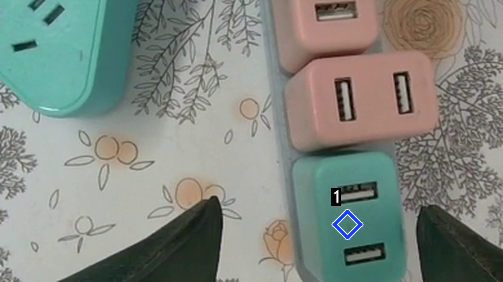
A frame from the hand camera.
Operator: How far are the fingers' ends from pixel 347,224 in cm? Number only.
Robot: 0.9
